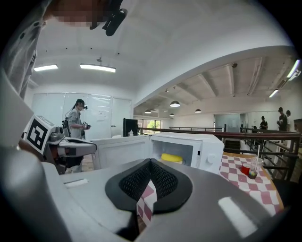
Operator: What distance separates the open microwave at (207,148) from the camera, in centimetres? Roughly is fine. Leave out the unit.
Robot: 26
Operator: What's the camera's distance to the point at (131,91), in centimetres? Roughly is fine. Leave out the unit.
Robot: 320
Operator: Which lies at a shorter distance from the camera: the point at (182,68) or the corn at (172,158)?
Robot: corn at (172,158)
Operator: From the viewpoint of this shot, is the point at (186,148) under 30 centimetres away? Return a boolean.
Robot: False
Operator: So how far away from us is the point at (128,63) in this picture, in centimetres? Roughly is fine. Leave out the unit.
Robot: 217
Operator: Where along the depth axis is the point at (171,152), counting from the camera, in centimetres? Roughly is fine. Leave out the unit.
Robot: 67
